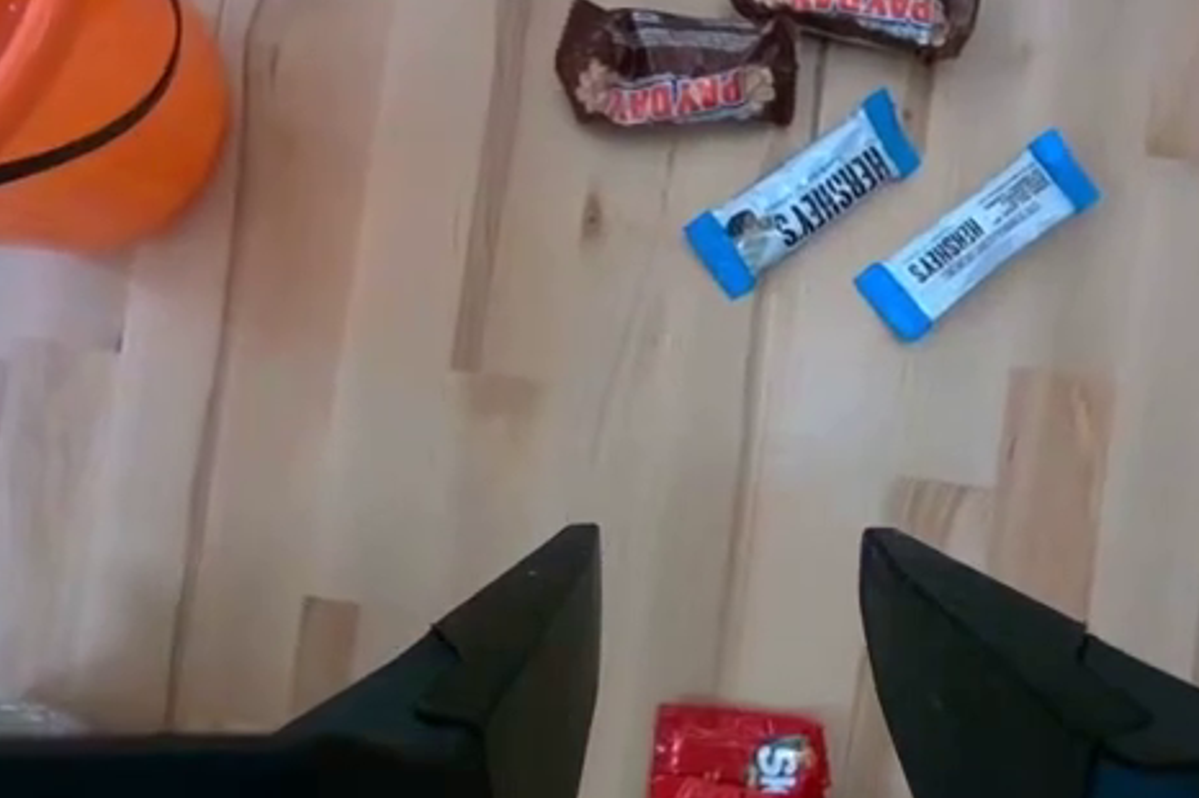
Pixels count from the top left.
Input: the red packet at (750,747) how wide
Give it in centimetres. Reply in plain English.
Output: It's about 2.6 cm across.
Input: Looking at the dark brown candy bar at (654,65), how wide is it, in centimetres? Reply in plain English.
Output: 4.1 cm, roughly.
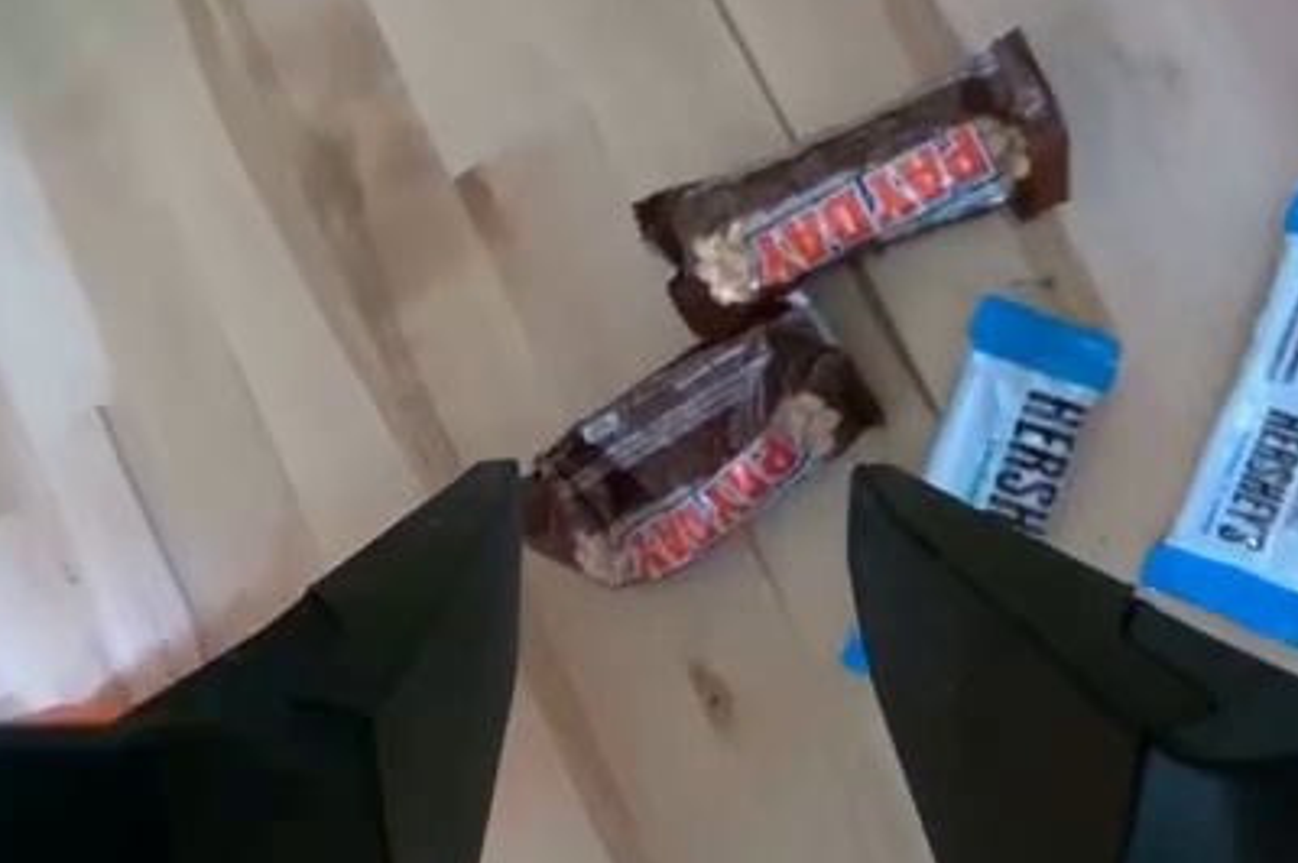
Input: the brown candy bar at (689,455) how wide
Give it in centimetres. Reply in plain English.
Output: It's about 4.1 cm across.
